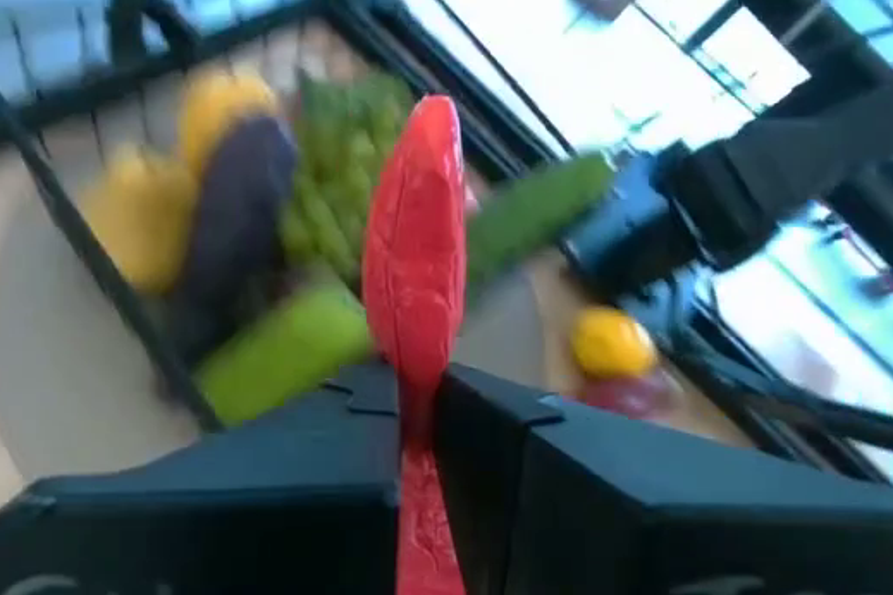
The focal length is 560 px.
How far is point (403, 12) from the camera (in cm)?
53.4
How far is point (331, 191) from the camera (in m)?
0.338
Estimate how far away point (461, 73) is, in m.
0.527
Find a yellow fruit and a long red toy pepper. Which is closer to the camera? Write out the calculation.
Yellow fruit: pixel (613, 343), depth ≈ 42.5 cm
Long red toy pepper: pixel (413, 253), depth ≈ 10.3 cm
Compare the depths: 10.3 < 42.5
Closer: long red toy pepper
